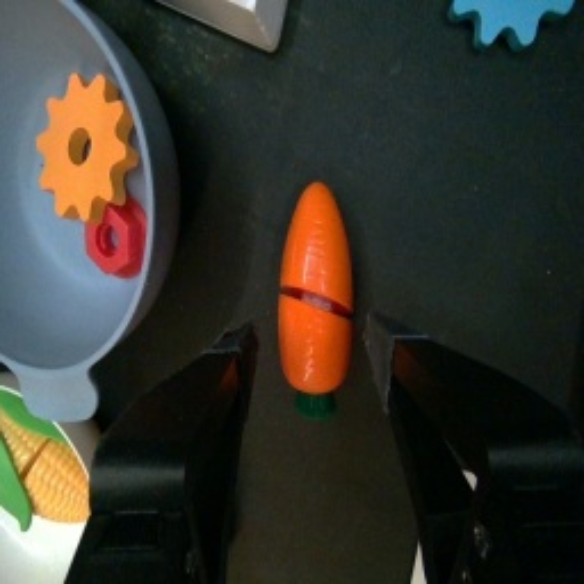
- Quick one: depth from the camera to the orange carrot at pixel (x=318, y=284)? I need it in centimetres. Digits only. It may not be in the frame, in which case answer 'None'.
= 15.5
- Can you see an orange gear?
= Yes.
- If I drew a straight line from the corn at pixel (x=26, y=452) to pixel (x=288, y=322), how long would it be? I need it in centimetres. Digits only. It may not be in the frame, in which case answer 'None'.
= 15.5
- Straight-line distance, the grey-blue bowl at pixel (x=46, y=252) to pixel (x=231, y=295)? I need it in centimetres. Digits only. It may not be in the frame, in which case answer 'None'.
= 10.4
